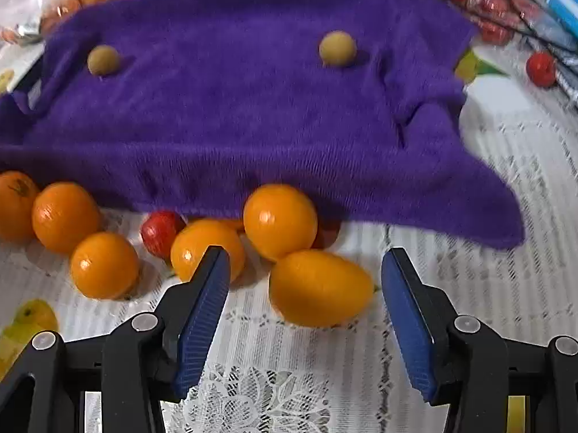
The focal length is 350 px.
Tell me the distance from the viewpoint to the oval orange fruit near (320, 289). (Unit: millimeters) Reply in plain English. Somewhere near 127 mm.
Tell me the distance from the viewpoint to the loose red fruit near (541, 69). (Unit: millimeters) Reply in plain English. Somewhere near 217 mm.
Tell me the distance from the viewpoint to the purple towel. (Unit: millimeters) Reply in plain English. Somewhere near 221 mm.
I'm about to grab the oval orange fruit near (320, 289). How wide is it, in millimeters? Reply in plain English. Maybe 41 mm.
